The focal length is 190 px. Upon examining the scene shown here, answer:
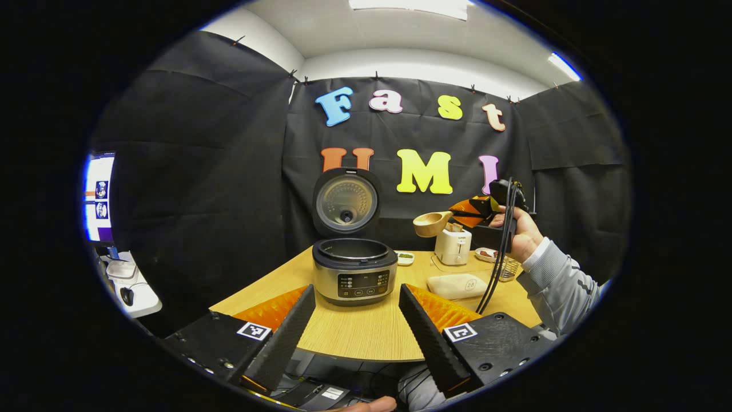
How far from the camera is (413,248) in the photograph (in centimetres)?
102.3

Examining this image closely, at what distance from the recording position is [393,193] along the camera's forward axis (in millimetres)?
1020

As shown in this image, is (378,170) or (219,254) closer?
(219,254)

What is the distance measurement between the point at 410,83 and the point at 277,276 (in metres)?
1.464

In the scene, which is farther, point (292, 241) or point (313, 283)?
point (292, 241)

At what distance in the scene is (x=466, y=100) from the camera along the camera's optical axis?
37.35 inches

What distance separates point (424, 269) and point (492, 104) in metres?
1.352

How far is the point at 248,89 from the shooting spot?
624mm

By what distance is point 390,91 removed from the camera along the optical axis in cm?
99.0

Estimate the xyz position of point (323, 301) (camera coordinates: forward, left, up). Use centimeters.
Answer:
(42.9, 11.5, -28.9)

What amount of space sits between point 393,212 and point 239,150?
915 mm

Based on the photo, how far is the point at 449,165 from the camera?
1000 mm

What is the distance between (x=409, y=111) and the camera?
0.994 meters

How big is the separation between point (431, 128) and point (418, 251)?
0.839 meters

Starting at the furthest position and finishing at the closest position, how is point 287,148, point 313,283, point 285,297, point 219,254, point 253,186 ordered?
point 287,148
point 253,186
point 219,254
point 313,283
point 285,297

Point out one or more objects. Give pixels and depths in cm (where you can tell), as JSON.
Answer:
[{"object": "rice cooker", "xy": [354, 273], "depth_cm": 39.2}, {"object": "wooden spoon", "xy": [433, 223]}, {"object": "grey sleeve", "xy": [563, 280]}]

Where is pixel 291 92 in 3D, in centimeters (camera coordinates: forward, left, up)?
(94.1, 51.0, 90.1)

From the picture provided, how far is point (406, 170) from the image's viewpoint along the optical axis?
3.327 ft
